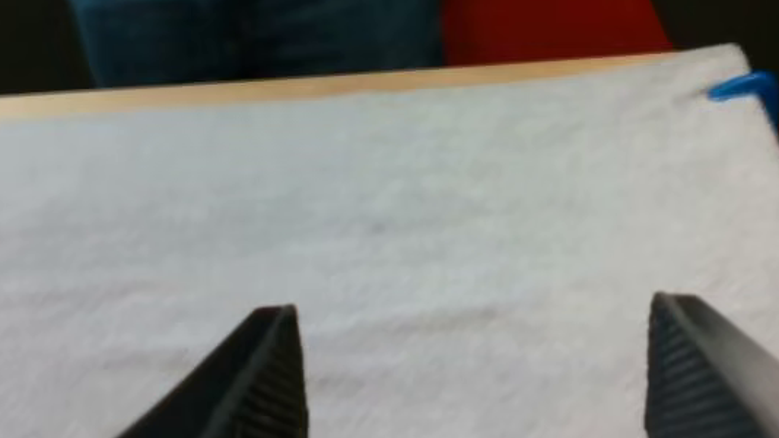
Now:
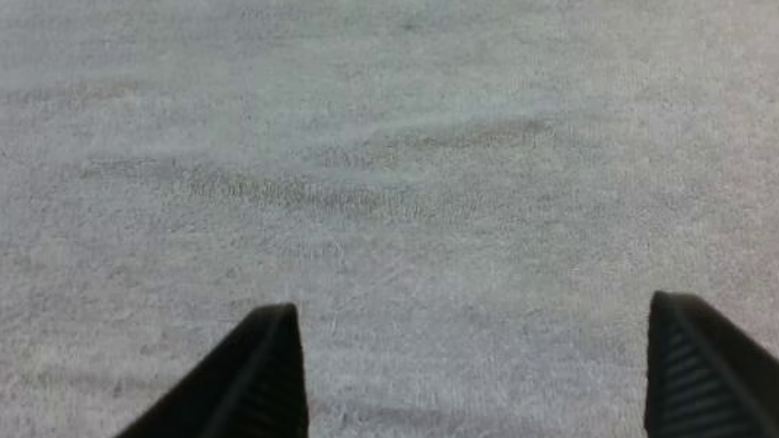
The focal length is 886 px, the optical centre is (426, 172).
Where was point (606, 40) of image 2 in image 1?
[543, 238]
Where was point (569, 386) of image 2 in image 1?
out of view
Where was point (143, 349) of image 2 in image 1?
out of view
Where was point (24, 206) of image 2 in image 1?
[49, 399]
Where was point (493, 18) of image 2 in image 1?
[449, 220]
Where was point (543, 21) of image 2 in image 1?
[490, 222]
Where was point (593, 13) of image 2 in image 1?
[530, 215]
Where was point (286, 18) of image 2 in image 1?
[272, 222]
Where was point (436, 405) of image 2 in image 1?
out of view
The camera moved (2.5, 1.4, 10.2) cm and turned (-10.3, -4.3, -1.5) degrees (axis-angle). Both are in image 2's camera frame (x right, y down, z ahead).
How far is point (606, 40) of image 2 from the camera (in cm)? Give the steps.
In image 1: (543, 238)
Lens distortion: small
With the camera's turn undone = (543, 238) rotated by (10.3, 4.3, 1.5) degrees = (612, 82)
Shift in y = 82 - 40 = 42 px
Pixels from centre = 82 - 172 = -90 px
Depth = (focal length * move down - pixels from centre * move ahead) / shift = (886 * 1.4 - (-90) * 10.2) / 42 = (1240.4 - (-918)) / 42 = 2158.4 / 42 = 51.4 cm
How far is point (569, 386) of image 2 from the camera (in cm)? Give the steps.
In image 1: out of view, so can't triangulate
Depth: about 36.1 cm
